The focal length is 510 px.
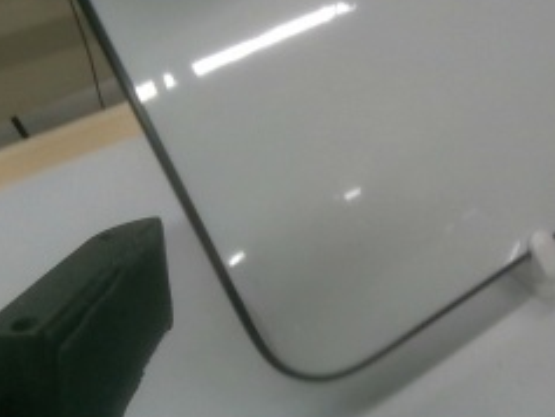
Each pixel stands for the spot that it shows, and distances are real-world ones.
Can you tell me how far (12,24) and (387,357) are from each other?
132.3 cm

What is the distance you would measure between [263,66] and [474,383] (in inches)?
6.14

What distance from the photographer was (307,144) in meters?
0.19

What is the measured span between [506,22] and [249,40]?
116mm

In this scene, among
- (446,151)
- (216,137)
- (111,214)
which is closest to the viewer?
(216,137)

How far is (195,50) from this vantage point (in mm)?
183

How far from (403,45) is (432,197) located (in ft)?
0.21

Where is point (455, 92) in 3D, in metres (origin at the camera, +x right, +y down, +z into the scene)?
(0.075, -0.049, 0.207)

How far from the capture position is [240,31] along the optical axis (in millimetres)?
187

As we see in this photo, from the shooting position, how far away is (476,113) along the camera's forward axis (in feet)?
0.69

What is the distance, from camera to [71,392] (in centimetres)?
6.7

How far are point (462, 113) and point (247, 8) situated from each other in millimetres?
97

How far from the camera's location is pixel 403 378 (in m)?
0.22

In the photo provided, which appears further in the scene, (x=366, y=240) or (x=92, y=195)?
(x=92, y=195)

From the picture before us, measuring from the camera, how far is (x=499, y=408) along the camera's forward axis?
0.20 m

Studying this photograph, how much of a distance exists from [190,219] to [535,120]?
0.15 m

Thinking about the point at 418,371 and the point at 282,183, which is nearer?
the point at 282,183

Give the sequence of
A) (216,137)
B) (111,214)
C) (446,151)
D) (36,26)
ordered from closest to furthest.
(216,137)
(446,151)
(111,214)
(36,26)

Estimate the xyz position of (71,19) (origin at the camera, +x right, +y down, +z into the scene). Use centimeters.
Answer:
(-50.3, -46.6, 131.3)

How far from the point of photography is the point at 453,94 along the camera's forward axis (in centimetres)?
20.7

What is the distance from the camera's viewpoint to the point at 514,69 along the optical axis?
8.44 inches

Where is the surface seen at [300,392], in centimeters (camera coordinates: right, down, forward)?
(1.1, 8.0, 22.2)
